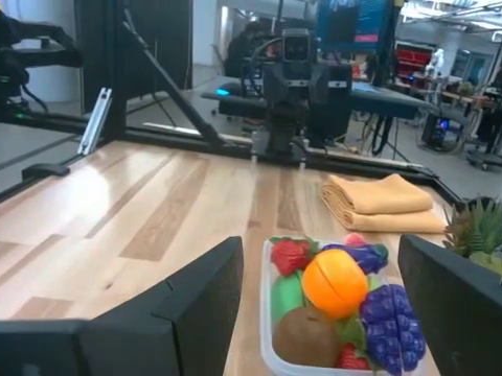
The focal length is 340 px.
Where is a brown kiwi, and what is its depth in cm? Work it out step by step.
Location: (305, 341)
Edge pixels: (273, 337), (337, 337)
Size in the image = 337 - 273 = 64 px
Actual size ≈ 4.7 cm
Distance = focal length × actual size / size in the image = 340 × 4.7 / 64 = 25.0 cm
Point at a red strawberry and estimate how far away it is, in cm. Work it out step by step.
Location: (292, 254)
Edge pixels: (284, 239), (297, 269)
Size in the image = √((297 - 284)² + (269 - 239)²) = 33 px
Actual size ≈ 3.1 cm
Distance = focal length × actual size / size in the image = 340 × 3.1 / 33 = 31.9 cm
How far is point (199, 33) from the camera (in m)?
4.26
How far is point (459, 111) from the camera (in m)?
4.64
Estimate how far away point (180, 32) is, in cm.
400.4
